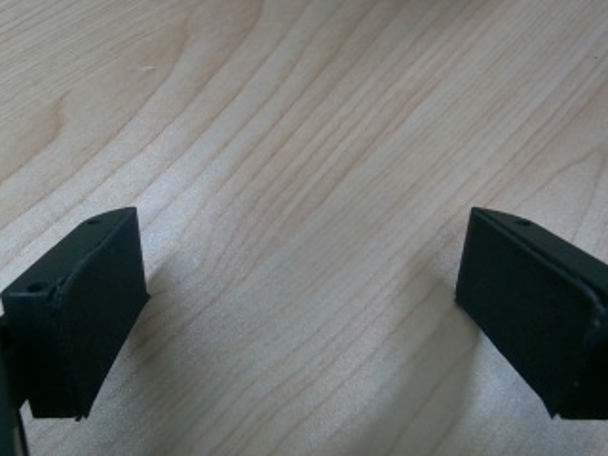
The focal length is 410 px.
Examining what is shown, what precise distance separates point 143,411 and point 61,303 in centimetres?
4.1

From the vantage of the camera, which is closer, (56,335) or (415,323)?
(56,335)

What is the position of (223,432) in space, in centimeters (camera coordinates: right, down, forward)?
(-1.8, 4.4, 8.7)

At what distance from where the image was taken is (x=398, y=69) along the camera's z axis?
0.456 feet

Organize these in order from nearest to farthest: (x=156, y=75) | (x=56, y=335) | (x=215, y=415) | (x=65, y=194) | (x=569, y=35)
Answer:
(x=56, y=335)
(x=215, y=415)
(x=65, y=194)
(x=156, y=75)
(x=569, y=35)

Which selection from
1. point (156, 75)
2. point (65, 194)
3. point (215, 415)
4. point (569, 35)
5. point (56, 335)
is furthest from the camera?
point (569, 35)

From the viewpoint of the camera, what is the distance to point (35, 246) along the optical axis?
102mm

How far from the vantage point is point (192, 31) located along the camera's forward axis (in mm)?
141

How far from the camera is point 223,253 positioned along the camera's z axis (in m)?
0.10

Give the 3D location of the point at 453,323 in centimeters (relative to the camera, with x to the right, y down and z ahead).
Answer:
(3.5, 2.3, 10.2)

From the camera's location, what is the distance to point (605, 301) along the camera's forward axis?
5.9 centimetres

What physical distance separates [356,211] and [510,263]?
1.75 inches

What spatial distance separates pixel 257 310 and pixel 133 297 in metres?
0.03

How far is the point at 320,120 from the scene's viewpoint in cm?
12.7

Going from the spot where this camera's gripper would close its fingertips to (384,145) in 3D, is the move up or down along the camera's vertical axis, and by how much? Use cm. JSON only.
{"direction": "up", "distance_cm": 3.2}

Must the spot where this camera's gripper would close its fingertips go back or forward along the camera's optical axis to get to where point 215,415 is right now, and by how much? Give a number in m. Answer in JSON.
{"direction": "back", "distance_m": 0.025}

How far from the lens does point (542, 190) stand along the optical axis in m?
0.12

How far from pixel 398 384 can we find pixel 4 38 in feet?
0.54

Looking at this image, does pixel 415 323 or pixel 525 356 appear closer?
pixel 525 356

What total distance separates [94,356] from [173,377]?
0.089 feet

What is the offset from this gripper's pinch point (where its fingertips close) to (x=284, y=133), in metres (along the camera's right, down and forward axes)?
(-0.006, -0.036, 0.010)

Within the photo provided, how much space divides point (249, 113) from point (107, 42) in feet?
0.19

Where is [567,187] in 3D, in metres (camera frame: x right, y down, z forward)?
(0.074, -0.012, 0.123)

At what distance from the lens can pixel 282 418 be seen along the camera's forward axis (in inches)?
3.53

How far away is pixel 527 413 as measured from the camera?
9.5 centimetres

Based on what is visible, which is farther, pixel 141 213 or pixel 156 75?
pixel 156 75

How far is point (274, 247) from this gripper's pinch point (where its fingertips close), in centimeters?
1.0
